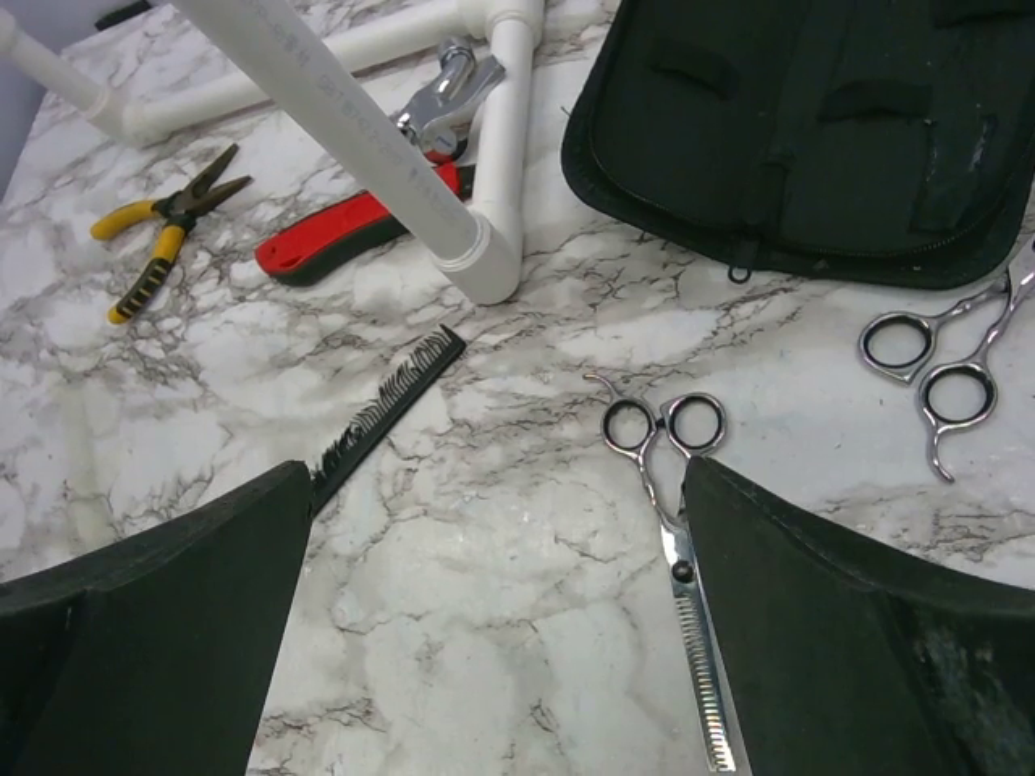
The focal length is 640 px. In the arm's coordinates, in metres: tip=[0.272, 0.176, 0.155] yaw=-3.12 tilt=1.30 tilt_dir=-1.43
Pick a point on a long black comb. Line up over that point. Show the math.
Long black comb: at (440, 348)
Spot straight below the gripper: (647, 557)
Error right in the picture ~ -0.101 m
Error up in the picture ~ 0.116 m
Picture right, in the arm's axes = (cos(yaw), sin(yaw)) = (cos(-3.12), sin(-3.12)) = (-1.000, -0.022)
Picture up, in the arm's axes = (-sin(yaw), cos(yaw)) = (0.022, -1.000)
Move = error right * picture right + error up * picture up = -0.101 * (-1.000, -0.022) + 0.116 * (0.022, -1.000) = (0.104, -0.114) m
New position = tip + move = (0.272, 0.176) + (0.104, -0.114) = (0.376, 0.062) m
Length of the move = sqrt(0.104**2 + (-0.114)**2) = 0.154 m
Lined up before the move (within 0.02 m)? 0.154 >= 0.02, so no
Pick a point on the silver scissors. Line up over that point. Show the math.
Silver scissors: at (929, 327)
Spot straight below the gripper: (647, 557)
Error right in the picture ~ 0.121 m
Error up in the picture ~ 0.077 m
Picture right, in the arm's axes = (cos(yaw), sin(yaw)) = (cos(-3.12), sin(-3.12)) = (-1.000, -0.022)
Picture up, in the arm's axes = (-sin(yaw), cos(yaw)) = (0.022, -1.000)
Move = error right * picture right + error up * picture up = 0.121 * (-1.000, -0.022) + 0.077 * (0.022, -1.000) = (-0.119, -0.080) m
New position = tip + move = (0.272, 0.176) + (-0.119, -0.080) = (0.153, 0.096) m
Length of the move = sqrt((-0.119)**2 + (-0.080)**2) = 0.143 m
Lined up before the move (within 0.02 m)? 0.143 >= 0.02, so no
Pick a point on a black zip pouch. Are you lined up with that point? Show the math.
Black zip pouch: at (817, 138)
Spot straight below the gripper: (647, 557)
Error right in the picture ~ 0.100 m
Error up in the picture ~ 0.178 m
Picture right, in the arm's axes = (cos(yaw), sin(yaw)) = (cos(-3.12), sin(-3.12)) = (-1.000, -0.022)
Picture up, in the arm's axes = (-sin(yaw), cos(yaw)) = (0.022, -1.000)
Move = error right * picture right + error up * picture up = 0.100 * (-1.000, -0.022) + 0.178 * (0.022, -1.000) = (-0.096, -0.180) m
New position = tip + move = (0.272, 0.176) + (-0.096, -0.180) = (0.176, -0.004) m
Length of the move = sqrt((-0.096)**2 + (-0.180)**2) = 0.204 m
Lined up (within 0.02 m)? 0.204 >= 0.02, so no
